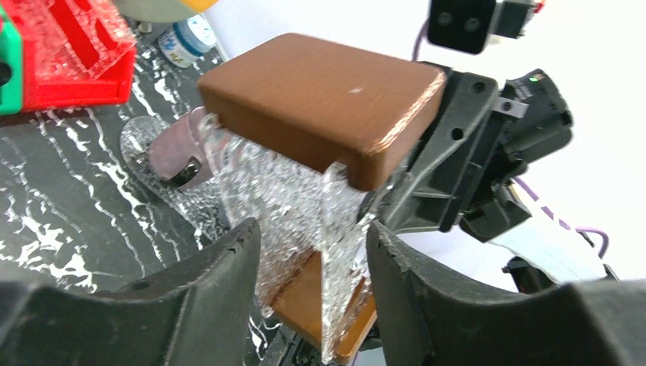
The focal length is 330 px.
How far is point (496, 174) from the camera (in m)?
0.296
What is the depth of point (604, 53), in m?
0.582
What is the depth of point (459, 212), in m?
0.221
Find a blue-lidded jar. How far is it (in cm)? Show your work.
Pixel: (187, 40)
Endpoints: (166, 57), (208, 23)
Size in pixels = sqrt((208 - 166)**2 + (57 - 23)**2) = 54 px
True size ~ 9.3 cm
Distance from the camera = focal length * true size / size in pixels = 330 * 9.3 / 54 = 56.8 cm
